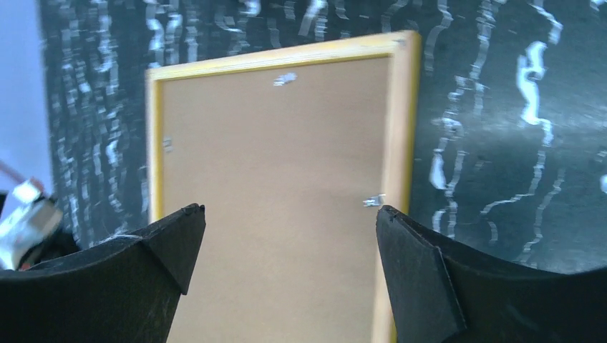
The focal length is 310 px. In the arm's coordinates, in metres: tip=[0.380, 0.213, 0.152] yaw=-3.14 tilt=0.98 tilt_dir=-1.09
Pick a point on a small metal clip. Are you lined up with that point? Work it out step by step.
Small metal clip: at (374, 201)
Where the gripper would land if it went straight down: (384, 189)
Error right in the picture ≈ -0.010 m
Error up in the picture ≈ -0.011 m
Picture right, in the arm's axes = (cos(yaw), sin(yaw)) = (cos(-3.14), sin(-3.14)) = (-1.000, -0.002)
Picture up, in the arm's axes = (-sin(yaw), cos(yaw)) = (0.002, -1.000)
Move = error right * picture right + error up * picture up = -0.010 * (-1.000, -0.002) + (-0.011) * (0.002, -1.000) = (0.010, 0.011) m
New position = tip + move = (0.380, 0.213) + (0.010, 0.011) = (0.390, 0.224) m
Length of the move = sqrt(0.010^2 + 0.011^2) = 0.015 m
Lined up (within 0.02 m)? 0.015 < 0.02, so yes
